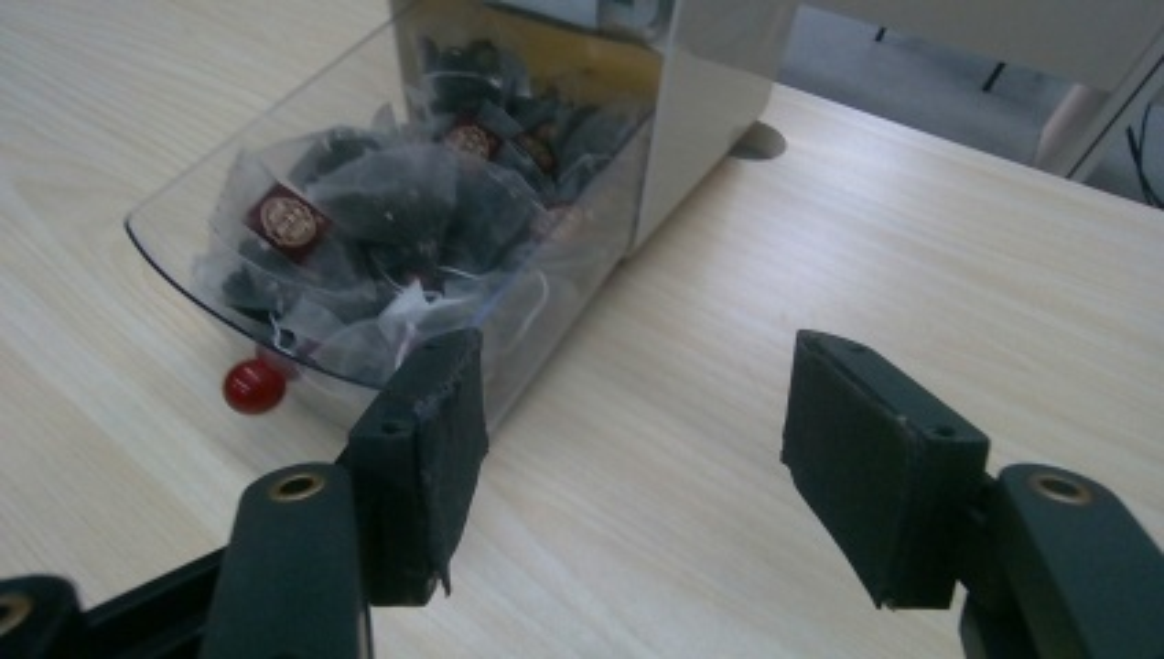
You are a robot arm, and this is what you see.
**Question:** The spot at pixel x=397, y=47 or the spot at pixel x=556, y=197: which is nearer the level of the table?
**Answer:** spot at pixel x=556, y=197

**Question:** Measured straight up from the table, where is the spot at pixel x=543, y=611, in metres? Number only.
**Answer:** 0.000

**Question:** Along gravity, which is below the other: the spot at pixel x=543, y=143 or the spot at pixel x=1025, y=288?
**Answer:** spot at pixel x=1025, y=288

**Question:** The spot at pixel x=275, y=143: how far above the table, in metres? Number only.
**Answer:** 0.063

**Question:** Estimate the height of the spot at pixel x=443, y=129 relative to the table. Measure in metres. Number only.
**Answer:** 0.065

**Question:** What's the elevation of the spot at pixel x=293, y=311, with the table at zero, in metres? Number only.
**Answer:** 0.054

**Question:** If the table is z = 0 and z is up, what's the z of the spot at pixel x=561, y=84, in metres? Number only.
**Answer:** 0.070

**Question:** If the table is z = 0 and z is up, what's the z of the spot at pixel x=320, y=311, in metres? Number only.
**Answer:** 0.052

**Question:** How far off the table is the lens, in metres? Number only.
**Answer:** 0.186

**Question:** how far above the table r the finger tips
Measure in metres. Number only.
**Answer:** 0.098

